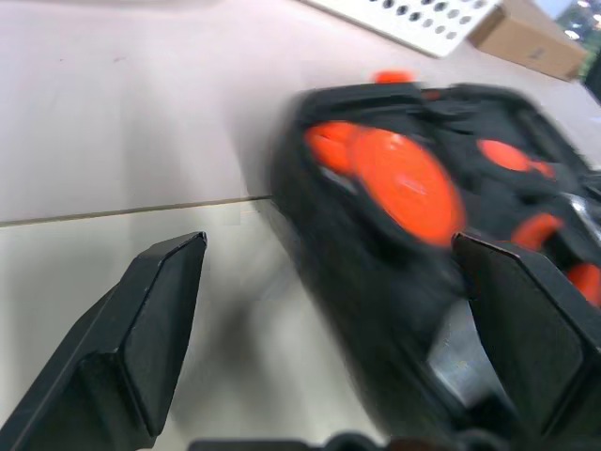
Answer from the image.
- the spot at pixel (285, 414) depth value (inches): 4.2
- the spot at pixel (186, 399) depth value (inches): 3.8
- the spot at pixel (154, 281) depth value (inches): 2.8
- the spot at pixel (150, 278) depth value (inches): 2.9
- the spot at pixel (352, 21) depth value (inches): 10.8
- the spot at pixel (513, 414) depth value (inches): 3.5
